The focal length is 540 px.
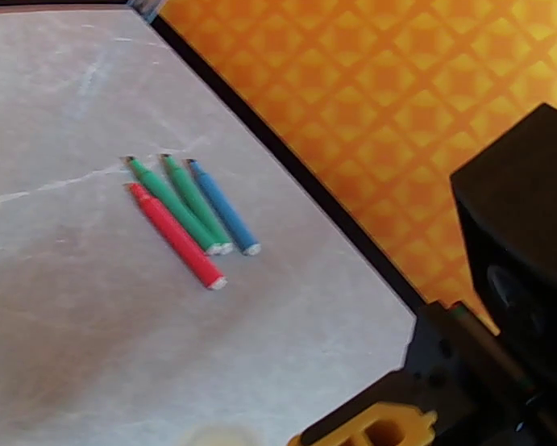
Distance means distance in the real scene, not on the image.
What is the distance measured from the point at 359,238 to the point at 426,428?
63.4cm

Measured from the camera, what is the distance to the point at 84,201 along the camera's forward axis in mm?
432

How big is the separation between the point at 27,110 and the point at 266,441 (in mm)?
355

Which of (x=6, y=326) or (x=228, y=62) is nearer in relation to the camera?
(x=6, y=326)

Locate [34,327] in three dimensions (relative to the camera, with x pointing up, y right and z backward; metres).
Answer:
(-0.068, -0.160, -0.327)

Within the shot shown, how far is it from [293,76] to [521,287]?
70.4cm

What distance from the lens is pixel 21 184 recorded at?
39.4cm

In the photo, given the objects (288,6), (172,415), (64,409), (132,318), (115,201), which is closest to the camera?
(64,409)

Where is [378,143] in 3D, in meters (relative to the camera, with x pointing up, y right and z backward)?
(0.111, 0.141, -0.749)

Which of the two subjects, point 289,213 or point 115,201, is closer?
point 115,201

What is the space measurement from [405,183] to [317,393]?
1.224 feet

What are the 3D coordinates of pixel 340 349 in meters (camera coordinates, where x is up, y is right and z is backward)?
(-0.130, 0.065, -0.547)

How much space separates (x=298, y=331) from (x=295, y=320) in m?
0.013

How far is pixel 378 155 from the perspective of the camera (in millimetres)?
754

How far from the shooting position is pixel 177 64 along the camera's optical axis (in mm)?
710

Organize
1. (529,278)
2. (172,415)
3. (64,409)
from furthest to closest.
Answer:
(172,415) > (64,409) > (529,278)

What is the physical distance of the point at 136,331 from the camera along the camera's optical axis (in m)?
0.387

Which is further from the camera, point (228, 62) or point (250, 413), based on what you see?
point (228, 62)

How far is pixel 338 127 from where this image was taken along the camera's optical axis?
76.4 cm

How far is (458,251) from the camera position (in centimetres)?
74.9

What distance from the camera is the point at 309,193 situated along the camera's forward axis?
75.1cm

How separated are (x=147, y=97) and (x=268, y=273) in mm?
249

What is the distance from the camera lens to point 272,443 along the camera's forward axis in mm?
403
